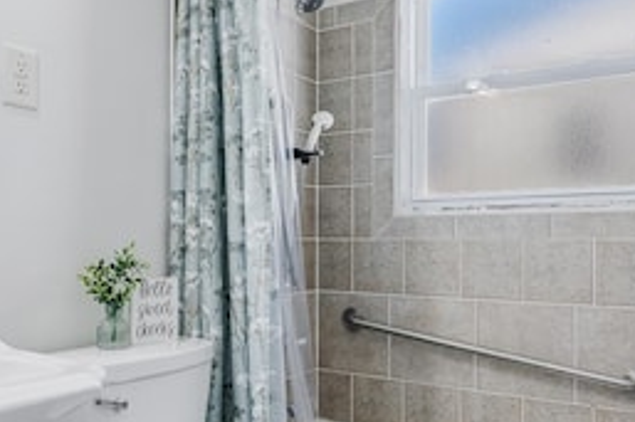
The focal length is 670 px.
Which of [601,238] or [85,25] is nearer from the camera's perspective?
[85,25]

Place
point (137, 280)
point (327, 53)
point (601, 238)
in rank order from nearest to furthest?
point (137, 280) < point (601, 238) < point (327, 53)

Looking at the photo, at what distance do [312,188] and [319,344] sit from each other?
587mm

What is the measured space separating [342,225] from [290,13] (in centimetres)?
78

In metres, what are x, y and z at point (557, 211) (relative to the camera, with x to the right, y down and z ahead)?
(0.73, 0.01, 2.12)

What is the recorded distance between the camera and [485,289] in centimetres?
219

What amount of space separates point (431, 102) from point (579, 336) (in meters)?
0.92

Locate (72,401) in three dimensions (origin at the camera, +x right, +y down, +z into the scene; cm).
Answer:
(-36, 28, 94)

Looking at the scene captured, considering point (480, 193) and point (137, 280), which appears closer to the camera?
point (137, 280)

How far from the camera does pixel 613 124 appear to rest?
6.89 ft

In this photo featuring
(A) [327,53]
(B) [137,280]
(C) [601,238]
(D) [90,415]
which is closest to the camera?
(D) [90,415]

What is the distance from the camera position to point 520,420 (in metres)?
2.12

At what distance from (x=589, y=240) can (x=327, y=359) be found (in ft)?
3.29

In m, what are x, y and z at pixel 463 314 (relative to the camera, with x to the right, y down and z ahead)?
(0.47, 0.34, 2.23)

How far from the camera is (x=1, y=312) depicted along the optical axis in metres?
1.40

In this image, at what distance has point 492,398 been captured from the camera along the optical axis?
2.17 m

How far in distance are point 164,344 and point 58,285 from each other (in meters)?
0.28

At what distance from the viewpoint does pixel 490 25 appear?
2.32m

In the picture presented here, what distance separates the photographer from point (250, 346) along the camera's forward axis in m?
1.66

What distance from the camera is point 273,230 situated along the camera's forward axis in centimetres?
171

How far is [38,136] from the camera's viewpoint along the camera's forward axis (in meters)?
1.50

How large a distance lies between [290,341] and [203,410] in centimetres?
31

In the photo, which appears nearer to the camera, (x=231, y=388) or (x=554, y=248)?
(x=231, y=388)
